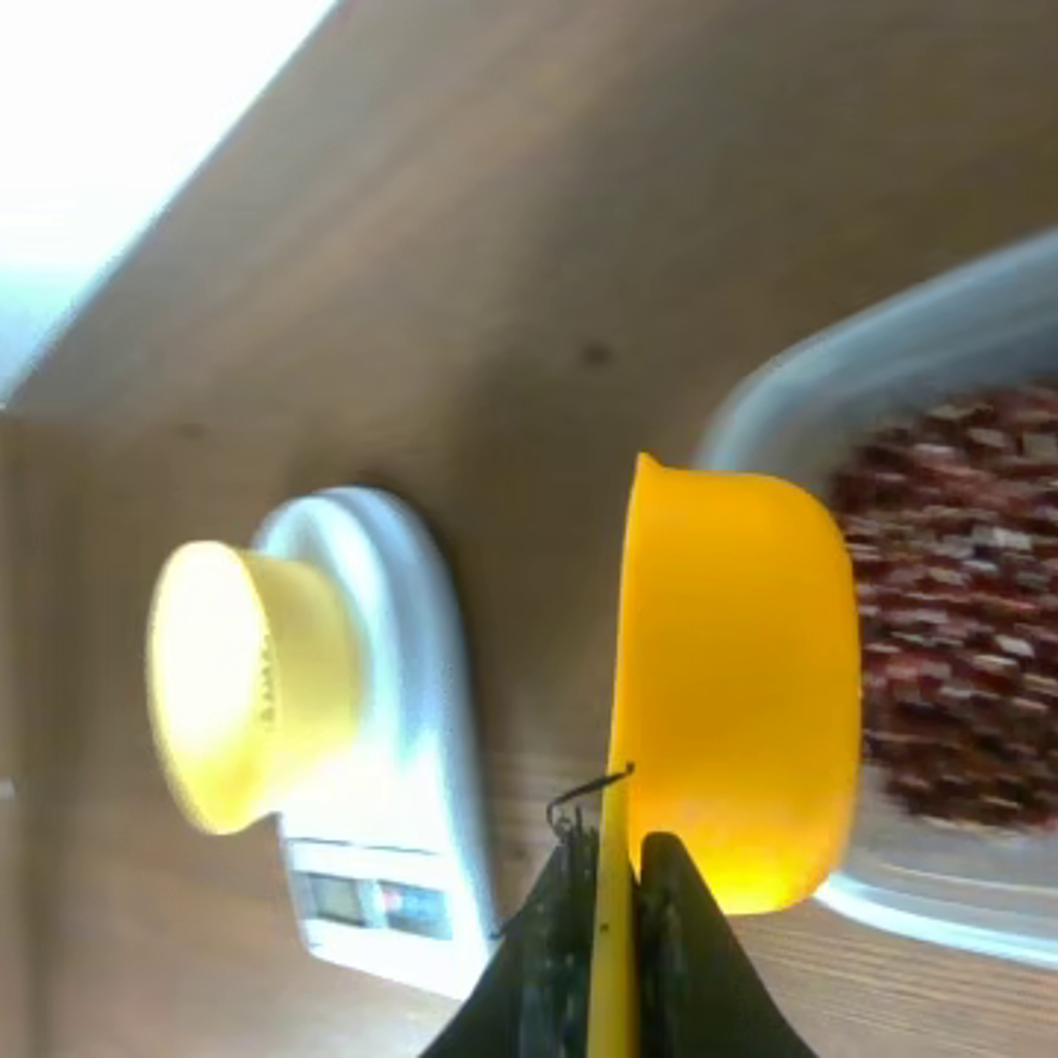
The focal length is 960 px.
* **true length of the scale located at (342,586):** 0.223 meters.
